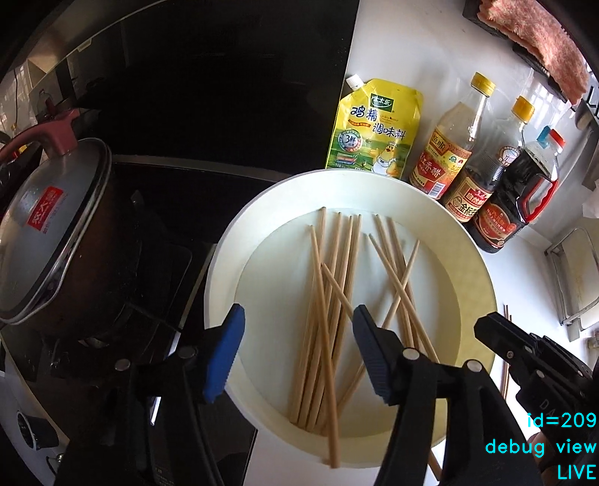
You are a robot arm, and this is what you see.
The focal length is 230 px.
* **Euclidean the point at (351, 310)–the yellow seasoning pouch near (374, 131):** 26.1cm
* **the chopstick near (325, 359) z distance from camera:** 18.7cm
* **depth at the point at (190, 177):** 33.1cm
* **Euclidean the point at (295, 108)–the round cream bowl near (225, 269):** 20.7cm
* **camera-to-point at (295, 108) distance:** 24.3cm
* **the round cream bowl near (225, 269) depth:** 18.7cm
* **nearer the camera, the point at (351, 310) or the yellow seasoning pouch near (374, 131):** the point at (351, 310)
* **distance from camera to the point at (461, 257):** 23.1cm
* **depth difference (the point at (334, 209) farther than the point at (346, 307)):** 7.0cm
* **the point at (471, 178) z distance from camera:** 25.9cm
